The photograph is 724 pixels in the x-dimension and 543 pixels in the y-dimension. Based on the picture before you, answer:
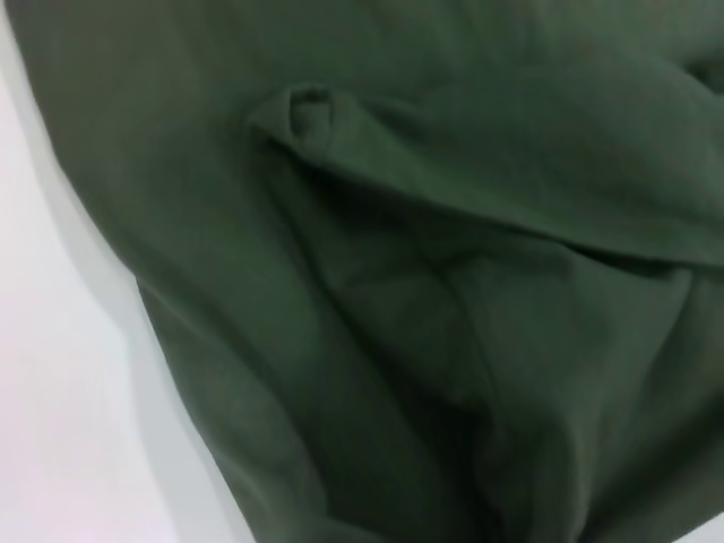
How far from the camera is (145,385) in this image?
0.18 metres

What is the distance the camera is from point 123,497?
7.00 inches

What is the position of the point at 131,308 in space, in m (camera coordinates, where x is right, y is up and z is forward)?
(-0.059, -0.009, 0.184)

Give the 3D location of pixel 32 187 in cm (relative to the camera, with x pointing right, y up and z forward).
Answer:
(-8.4, 2.3, 18.0)

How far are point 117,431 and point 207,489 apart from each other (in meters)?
0.03

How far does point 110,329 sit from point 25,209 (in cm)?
3.7

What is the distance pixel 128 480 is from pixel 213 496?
2.2 centimetres

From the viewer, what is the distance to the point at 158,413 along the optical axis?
0.18m

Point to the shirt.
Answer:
[453, 284]

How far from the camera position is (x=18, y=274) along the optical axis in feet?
0.58

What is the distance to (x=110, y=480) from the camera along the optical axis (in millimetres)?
177

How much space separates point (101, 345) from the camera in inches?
7.11

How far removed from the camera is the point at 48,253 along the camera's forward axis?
0.588ft

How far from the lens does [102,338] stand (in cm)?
18.1
